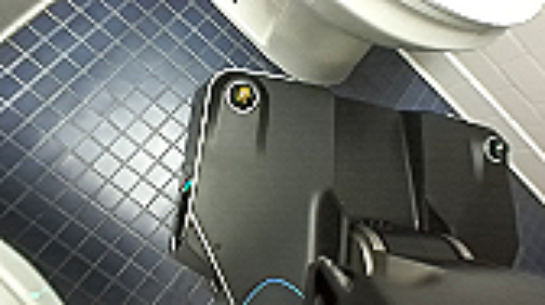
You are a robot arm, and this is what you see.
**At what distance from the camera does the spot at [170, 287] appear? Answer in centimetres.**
About 67.3 cm

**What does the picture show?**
A dark gripper or device hangs over a blue tiled floor, with a white toilet-like fixture at the top.

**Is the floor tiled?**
Yes, it is.

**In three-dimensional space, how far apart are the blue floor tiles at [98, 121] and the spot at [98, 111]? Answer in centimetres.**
About 2.3 cm

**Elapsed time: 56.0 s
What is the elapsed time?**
56.0 s

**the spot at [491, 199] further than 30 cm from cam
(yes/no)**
Yes

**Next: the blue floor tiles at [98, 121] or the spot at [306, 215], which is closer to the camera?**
The spot at [306, 215]

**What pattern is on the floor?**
The floor has a grid of small square tiles with pale grout lines.

